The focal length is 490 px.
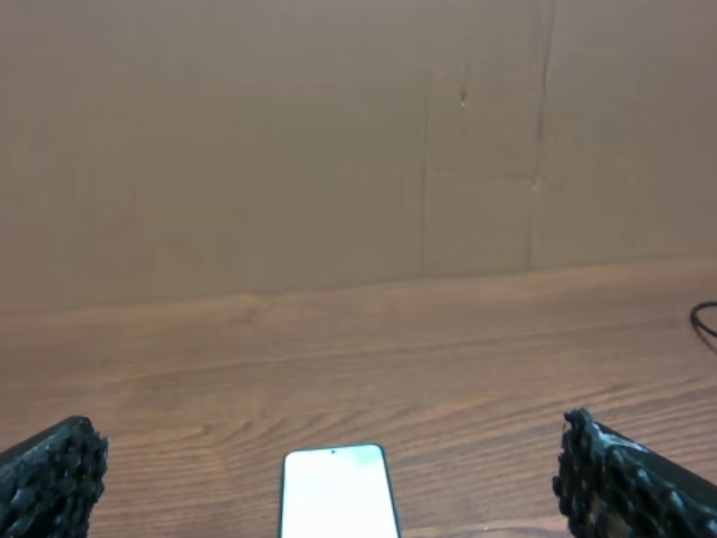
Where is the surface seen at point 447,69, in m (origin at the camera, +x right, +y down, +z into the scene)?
(0.103, -0.233, 0.572)

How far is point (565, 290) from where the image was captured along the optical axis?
1.996 ft

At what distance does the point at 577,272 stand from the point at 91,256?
63.4cm

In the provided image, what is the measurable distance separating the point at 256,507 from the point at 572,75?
575 millimetres

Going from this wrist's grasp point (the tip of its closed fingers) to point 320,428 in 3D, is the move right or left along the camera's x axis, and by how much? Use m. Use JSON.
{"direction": "left", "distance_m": 0.026}

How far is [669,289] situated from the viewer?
601mm

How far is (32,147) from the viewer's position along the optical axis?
1.794ft

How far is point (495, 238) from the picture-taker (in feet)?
2.15

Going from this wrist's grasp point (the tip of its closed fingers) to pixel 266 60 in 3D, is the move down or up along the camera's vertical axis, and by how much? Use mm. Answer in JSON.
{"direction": "up", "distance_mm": 270}

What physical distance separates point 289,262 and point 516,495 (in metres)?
0.40

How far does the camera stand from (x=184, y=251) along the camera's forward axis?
2.014 ft

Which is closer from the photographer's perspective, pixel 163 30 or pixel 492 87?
pixel 163 30

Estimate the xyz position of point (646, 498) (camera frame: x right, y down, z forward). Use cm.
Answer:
(4.3, 3.4, 7.4)

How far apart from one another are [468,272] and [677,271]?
0.27 m

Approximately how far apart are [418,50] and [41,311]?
22.82 inches

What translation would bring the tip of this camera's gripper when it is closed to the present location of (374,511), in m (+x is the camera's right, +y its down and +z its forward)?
(0.015, 0.123, 0.218)

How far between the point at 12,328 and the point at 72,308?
7.0cm

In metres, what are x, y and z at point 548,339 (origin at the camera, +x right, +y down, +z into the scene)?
(0.196, 0.073, 0.509)

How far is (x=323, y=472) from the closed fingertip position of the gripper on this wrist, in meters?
0.27

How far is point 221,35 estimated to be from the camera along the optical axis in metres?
0.53

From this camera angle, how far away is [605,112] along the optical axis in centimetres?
61.0

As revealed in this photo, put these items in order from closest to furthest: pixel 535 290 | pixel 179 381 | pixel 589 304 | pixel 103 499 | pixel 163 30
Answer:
pixel 103 499, pixel 179 381, pixel 163 30, pixel 589 304, pixel 535 290

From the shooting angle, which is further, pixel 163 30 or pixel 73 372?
pixel 163 30

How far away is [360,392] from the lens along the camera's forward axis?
0.44 metres

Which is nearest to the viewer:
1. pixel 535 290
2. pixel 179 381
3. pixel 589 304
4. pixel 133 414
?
pixel 133 414

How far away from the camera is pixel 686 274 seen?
2.094 ft

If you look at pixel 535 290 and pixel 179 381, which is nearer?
pixel 179 381
